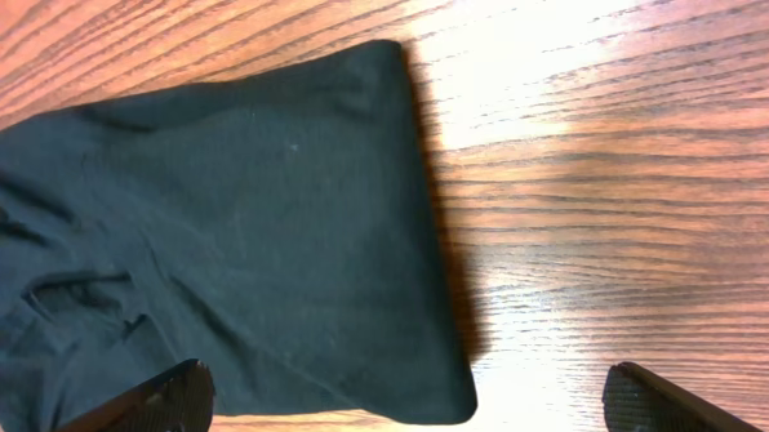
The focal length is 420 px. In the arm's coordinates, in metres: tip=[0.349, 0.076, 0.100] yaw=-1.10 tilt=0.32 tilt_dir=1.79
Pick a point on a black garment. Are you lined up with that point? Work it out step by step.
Black garment: pixel (218, 237)
Spot straight below the gripper: (481, 229)
Offset right in the image ≈ -0.134 m
Offset up in the image ≈ -0.014 m
Image right, in the arm's axes = (cos(yaw), sin(yaw)) = (cos(-1.10), sin(-1.10)) = (0.454, -0.891)
Image up, in the arm's axes = (-sin(yaw), cos(yaw)) = (0.891, 0.454)
Move = offset right × image right + offset up × image up = -0.134 × (0.454, -0.891) + (-0.014) × (0.891, 0.454) = (-0.073, 0.113) m
New position = tip + move = (0.349, 0.076) + (-0.073, 0.113) = (0.276, 0.189) m
Distance to move = √((-0.073)² + 0.113²) = 0.135 m
Lined up (within 0.02 m)? 0.135 ≥ 0.02, so no
